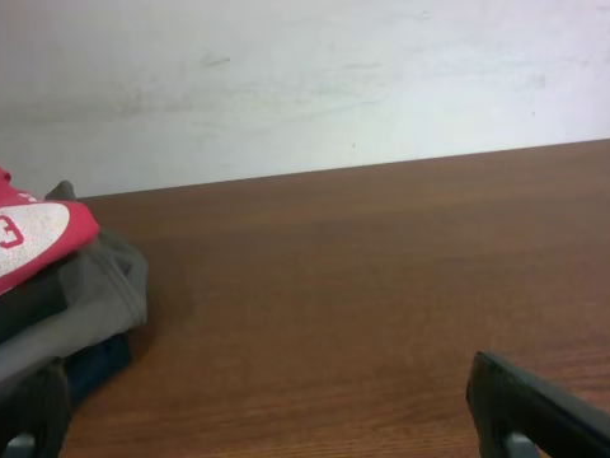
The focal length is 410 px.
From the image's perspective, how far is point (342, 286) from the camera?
0.389 metres

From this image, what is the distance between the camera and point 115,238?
1.394 feet

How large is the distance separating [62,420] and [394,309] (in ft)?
0.988

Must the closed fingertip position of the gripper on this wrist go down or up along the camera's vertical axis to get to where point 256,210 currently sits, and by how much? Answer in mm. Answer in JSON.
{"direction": "up", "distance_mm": 58}

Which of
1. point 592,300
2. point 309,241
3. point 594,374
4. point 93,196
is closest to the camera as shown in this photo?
point 594,374

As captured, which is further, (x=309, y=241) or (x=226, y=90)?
(x=226, y=90)

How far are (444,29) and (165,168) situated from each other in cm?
42.4

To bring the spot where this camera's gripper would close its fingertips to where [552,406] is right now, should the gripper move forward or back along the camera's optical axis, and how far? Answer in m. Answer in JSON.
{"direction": "back", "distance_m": 0.023}

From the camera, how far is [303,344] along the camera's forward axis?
32.9 cm

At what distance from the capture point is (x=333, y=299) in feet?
1.226

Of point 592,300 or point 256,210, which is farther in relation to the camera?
point 256,210

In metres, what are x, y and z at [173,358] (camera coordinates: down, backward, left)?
(0.103, -0.321, 0.105)

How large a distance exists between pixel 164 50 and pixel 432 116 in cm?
38.0

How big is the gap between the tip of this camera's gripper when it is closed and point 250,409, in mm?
208

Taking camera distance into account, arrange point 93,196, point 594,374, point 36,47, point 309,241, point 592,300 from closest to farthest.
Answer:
point 594,374
point 592,300
point 309,241
point 36,47
point 93,196

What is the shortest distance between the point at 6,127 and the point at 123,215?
21.2cm

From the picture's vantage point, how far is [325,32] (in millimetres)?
534

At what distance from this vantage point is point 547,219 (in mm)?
473

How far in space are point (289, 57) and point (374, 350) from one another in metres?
0.395

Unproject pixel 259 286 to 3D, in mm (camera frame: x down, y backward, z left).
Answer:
(56, -395, 44)

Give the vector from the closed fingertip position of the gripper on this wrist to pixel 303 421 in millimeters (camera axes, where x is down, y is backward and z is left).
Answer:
(93, -176, -7)

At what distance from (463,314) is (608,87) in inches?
19.17

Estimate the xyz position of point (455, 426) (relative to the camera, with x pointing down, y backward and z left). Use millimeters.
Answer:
(124, -265, -94)

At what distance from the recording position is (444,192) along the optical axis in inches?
21.32

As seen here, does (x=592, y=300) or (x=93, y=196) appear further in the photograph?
(x=93, y=196)

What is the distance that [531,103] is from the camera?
0.616 metres

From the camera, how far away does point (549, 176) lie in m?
0.562
